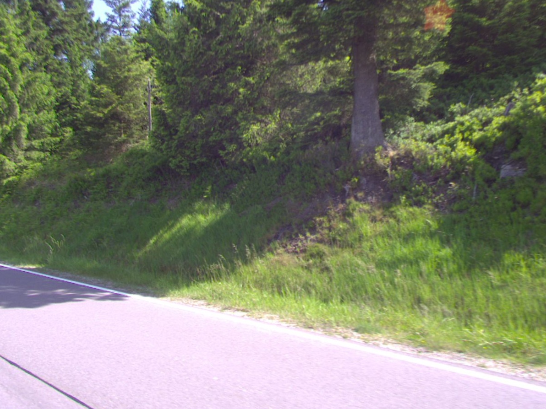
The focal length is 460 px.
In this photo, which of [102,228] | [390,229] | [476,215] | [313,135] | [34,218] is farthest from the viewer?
[34,218]

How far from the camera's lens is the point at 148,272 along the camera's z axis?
11.7 meters

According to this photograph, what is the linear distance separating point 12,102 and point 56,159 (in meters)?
3.81

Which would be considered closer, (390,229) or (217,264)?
(390,229)

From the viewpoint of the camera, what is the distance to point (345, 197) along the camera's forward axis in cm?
1061

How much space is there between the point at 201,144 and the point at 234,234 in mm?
3893

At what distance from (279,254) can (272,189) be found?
2.34 metres

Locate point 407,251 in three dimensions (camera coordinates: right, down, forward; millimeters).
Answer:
(2484, 835, 8429)

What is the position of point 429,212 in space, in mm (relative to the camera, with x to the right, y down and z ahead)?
(3131, 147, 9145)

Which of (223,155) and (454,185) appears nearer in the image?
(454,185)

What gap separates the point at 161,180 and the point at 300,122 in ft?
17.2

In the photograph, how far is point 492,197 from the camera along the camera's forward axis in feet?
28.3

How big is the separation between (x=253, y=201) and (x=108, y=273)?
407cm

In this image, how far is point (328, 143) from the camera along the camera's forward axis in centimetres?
1315

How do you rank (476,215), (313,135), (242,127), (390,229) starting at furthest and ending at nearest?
(242,127) > (313,135) > (390,229) > (476,215)

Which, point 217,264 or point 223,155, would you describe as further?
point 223,155

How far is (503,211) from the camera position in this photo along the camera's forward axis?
8261mm

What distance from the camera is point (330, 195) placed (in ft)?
35.5

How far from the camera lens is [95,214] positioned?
686 inches

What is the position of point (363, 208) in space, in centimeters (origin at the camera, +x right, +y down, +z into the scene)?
(199, 9, 1005)

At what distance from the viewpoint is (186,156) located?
14.8 meters

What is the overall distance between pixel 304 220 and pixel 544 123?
5.16 m

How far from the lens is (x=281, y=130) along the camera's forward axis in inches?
535
